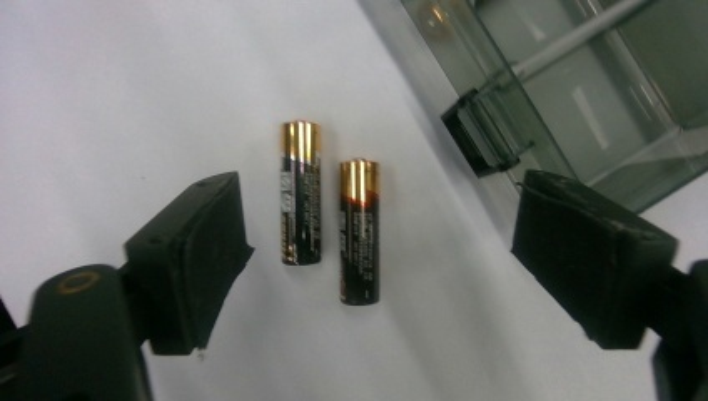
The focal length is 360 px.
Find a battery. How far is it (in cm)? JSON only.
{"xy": [358, 171], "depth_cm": 12.2}
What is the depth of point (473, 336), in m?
0.13
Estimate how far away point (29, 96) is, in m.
0.14
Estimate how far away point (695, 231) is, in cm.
13.4
